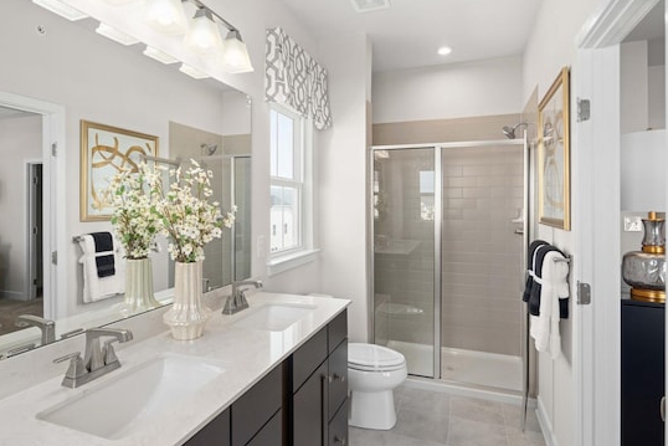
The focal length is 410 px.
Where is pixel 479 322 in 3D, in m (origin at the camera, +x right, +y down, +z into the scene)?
(1.24, 0.85, 3.50)

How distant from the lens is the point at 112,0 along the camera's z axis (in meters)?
1.36

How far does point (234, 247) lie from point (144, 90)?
864 mm

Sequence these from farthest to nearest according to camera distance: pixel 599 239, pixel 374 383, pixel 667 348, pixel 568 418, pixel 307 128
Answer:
pixel 307 128 → pixel 374 383 → pixel 568 418 → pixel 599 239 → pixel 667 348

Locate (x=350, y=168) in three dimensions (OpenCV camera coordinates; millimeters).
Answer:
(125, -413, 3161)

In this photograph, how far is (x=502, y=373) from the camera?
326cm

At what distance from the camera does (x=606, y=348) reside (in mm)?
1642

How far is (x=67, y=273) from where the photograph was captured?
1252 mm

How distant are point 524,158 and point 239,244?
6.95ft

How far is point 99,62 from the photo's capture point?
54.3 inches

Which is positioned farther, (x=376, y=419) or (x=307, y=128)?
(x=307, y=128)

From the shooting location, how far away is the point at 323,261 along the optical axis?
3259 millimetres

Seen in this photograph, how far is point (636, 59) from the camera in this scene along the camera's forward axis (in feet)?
8.16

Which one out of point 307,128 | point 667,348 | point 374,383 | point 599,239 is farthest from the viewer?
point 307,128

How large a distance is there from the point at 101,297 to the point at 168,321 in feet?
0.79

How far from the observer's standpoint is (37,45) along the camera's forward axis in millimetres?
1164

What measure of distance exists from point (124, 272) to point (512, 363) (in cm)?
306

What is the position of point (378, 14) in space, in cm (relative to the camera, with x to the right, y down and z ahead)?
(29, -138, 281)

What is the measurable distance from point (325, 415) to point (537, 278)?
125 centimetres

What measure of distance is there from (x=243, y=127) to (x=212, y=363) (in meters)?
1.31

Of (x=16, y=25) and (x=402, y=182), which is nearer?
(x=16, y=25)

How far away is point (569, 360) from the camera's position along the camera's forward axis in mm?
1946

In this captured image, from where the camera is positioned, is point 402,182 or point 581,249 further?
point 402,182
